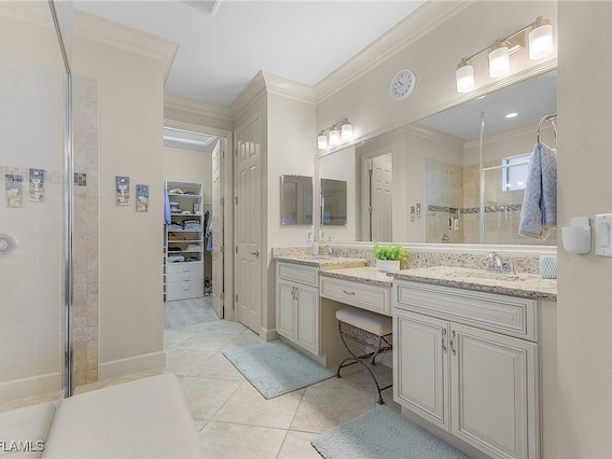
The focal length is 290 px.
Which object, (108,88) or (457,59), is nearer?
(457,59)

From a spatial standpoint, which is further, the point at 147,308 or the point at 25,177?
the point at 147,308

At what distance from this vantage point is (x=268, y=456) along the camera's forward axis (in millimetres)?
1481

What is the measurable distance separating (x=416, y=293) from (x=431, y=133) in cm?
122

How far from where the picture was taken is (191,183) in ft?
16.9

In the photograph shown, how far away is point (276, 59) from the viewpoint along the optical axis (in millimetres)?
2727

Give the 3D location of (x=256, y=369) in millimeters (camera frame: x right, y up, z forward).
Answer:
(-396, -1138, 2411)

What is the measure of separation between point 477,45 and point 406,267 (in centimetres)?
154

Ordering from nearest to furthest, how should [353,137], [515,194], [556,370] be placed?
[556,370] → [515,194] → [353,137]

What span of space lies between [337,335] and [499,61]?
7.17ft

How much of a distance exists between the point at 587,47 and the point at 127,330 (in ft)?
10.0

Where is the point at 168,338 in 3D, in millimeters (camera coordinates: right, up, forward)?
(-1446, -1157, 3157)

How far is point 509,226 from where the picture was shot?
66.0 inches

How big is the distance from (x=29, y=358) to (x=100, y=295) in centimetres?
108

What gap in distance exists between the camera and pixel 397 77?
2.36 m

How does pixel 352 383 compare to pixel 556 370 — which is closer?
pixel 556 370

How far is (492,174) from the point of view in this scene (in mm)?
1764

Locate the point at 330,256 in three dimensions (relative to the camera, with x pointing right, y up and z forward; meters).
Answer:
(0.25, -0.28, 3.02)

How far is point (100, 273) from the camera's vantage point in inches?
91.1

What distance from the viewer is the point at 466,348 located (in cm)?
134

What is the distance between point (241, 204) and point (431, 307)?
266 centimetres

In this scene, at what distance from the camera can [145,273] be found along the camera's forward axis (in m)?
2.50

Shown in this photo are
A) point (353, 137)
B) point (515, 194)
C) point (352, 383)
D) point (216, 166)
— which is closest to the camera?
point (515, 194)
